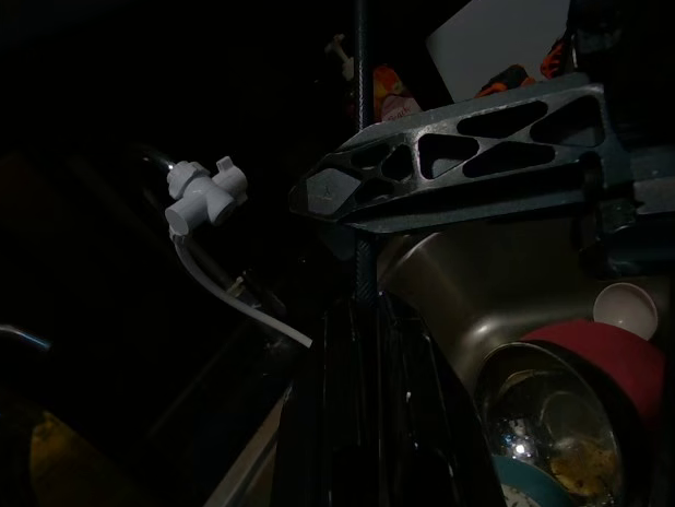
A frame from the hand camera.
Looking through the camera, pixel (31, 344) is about 28.7 centimetres away.
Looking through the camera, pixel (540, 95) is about 9.0 centimetres away.
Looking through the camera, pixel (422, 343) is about 8.0 centimetres away.
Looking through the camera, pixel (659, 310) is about 49.8 centimetres away.
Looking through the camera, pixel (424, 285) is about 65.7 centimetres away.
